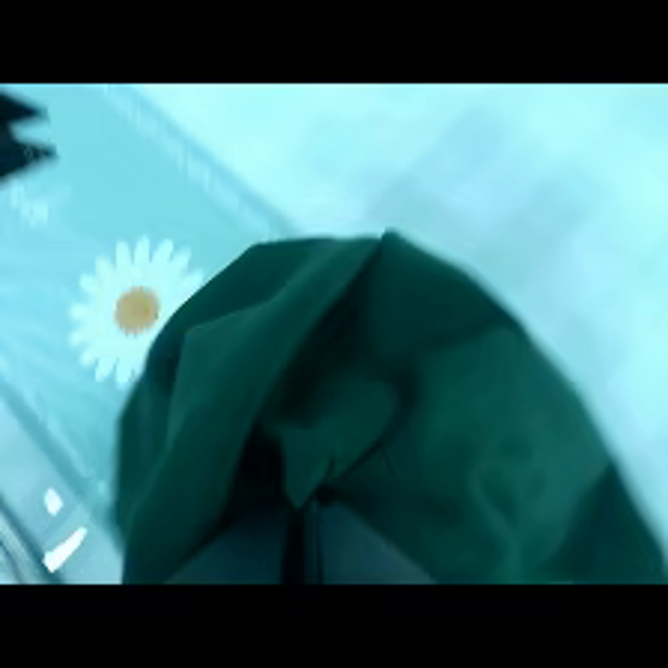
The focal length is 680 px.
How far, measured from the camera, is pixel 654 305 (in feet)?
1.399

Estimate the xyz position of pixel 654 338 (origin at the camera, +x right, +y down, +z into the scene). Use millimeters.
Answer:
(224, -20, 422)

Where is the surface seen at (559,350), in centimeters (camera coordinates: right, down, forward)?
(17.2, -1.3, 43.7)

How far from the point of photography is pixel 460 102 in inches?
19.49

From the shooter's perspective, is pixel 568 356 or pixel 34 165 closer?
pixel 568 356

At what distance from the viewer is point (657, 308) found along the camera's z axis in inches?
16.75

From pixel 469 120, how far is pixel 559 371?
0.643ft

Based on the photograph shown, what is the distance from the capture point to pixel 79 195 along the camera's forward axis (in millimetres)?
589

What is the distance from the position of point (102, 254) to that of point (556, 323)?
358 millimetres

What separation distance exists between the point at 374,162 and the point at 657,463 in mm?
278

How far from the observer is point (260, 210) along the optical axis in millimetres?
526

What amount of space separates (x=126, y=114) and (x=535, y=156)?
0.341 meters

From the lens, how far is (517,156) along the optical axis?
47.5cm

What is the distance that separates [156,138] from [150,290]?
0.135 m

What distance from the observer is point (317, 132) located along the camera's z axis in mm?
524

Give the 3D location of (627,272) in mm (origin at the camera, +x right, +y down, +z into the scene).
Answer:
(215, -63, 436)

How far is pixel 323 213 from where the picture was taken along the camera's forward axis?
0.509 m

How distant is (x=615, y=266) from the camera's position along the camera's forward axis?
0.439m

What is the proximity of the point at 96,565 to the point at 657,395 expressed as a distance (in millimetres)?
406
